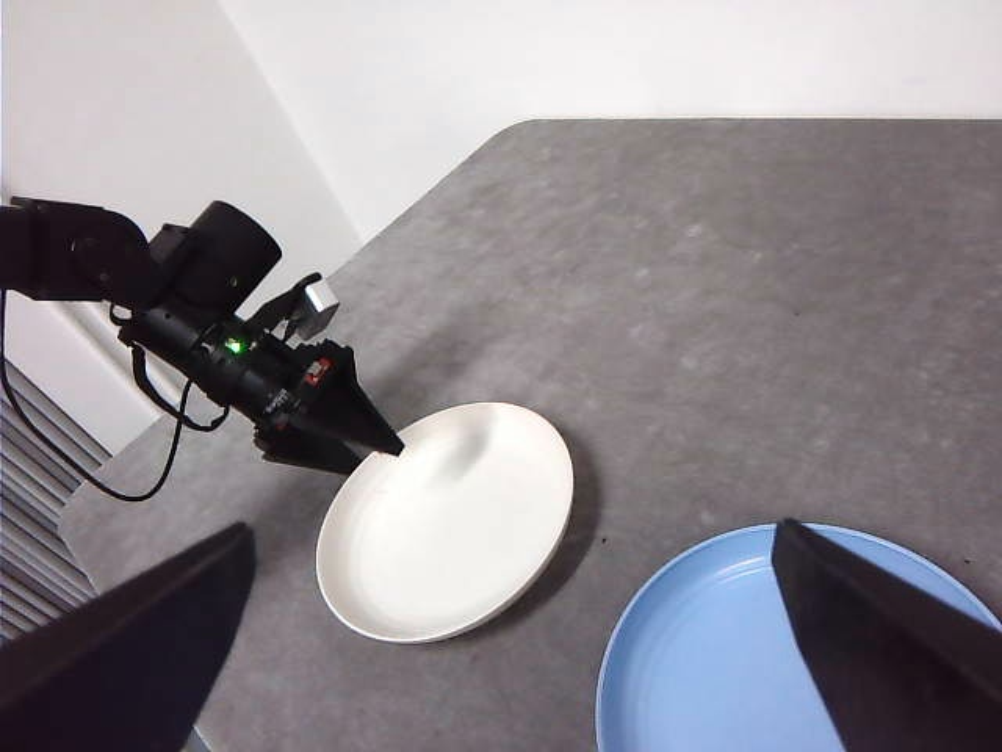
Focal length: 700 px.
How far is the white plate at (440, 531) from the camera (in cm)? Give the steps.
Physical span ≈ 19.7 cm
Edge pixels: (334, 610), (560, 437)
Span in the image = √((560 - 334)² + (610 - 437)²) = 285 px
Depth = focal length · physical span / span in the image = 700 · 19.7 / 285 = 48.4 cm
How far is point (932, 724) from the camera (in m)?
0.082
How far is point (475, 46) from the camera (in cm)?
97.9
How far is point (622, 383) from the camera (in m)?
0.568
